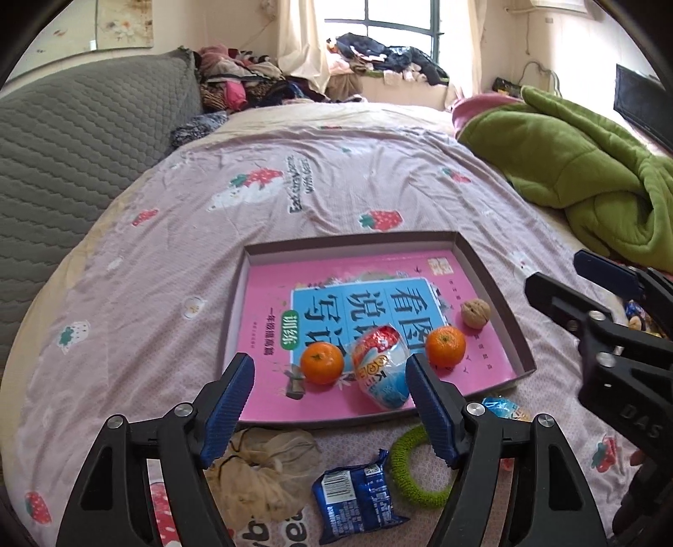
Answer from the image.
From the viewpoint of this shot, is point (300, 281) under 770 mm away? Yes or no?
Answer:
Yes
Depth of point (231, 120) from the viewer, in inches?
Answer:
43.4 in
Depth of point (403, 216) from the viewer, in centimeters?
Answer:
41.0 cm
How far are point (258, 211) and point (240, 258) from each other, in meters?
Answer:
0.145 m
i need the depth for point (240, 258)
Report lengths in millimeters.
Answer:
311 mm
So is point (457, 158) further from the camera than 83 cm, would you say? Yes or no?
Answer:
No
